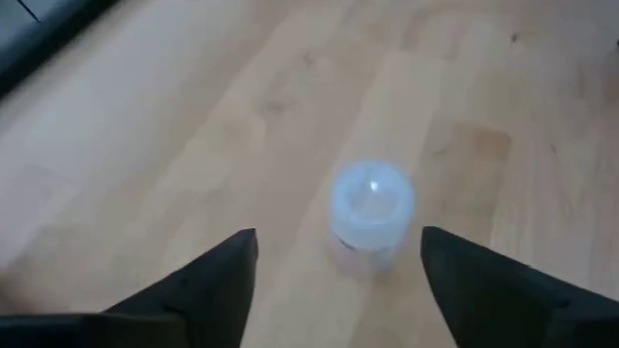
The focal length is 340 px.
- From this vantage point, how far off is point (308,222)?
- 7.5 in
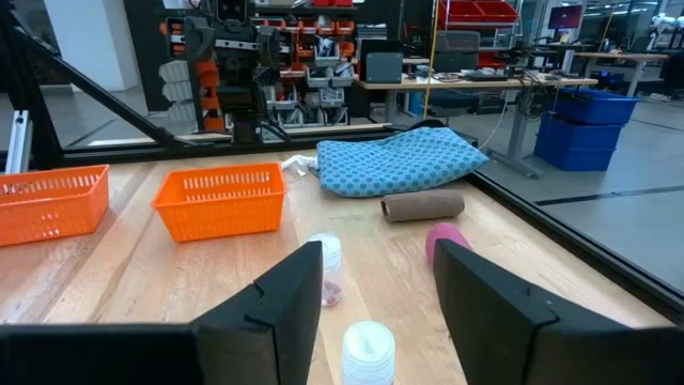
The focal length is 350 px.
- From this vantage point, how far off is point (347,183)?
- 20.1 in
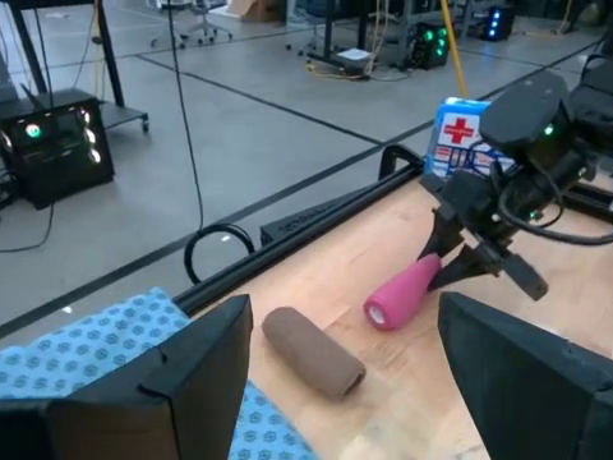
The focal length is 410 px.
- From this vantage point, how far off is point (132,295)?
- 66.8 in
